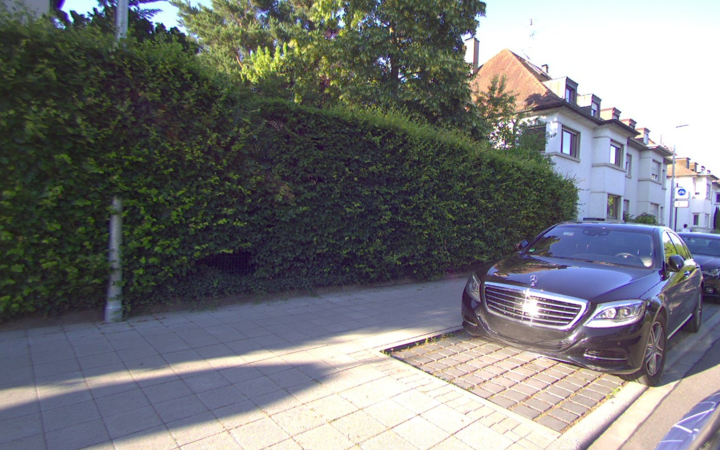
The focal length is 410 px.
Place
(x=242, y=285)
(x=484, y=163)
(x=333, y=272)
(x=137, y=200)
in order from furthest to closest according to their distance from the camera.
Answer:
(x=484, y=163), (x=333, y=272), (x=242, y=285), (x=137, y=200)

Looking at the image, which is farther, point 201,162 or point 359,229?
point 359,229

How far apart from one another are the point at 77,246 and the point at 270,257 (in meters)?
2.39

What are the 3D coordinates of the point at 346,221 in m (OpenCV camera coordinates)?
(-0.23, -0.05, 6.85)

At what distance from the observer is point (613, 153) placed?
22.9 metres

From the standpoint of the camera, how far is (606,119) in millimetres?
22248

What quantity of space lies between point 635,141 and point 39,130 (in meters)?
32.0

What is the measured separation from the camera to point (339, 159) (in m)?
6.57

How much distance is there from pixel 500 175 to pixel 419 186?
3.17 metres

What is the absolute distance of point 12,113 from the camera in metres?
3.89

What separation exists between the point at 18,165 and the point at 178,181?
1.53m

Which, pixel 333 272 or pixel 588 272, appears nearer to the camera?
pixel 588 272

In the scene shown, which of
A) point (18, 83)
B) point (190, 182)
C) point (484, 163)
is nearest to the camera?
point (18, 83)

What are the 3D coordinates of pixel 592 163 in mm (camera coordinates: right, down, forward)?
(12988, -3329, 22764)

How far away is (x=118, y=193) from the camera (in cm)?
467

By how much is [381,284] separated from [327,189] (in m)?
2.20

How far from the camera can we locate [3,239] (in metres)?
4.02

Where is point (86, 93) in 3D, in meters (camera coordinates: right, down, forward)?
(-2.89, -1.34, 4.30)

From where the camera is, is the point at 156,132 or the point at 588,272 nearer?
the point at 588,272

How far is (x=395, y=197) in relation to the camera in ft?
24.4

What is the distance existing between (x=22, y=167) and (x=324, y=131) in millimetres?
3719

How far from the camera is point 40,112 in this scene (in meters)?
3.97

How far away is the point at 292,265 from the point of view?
642cm
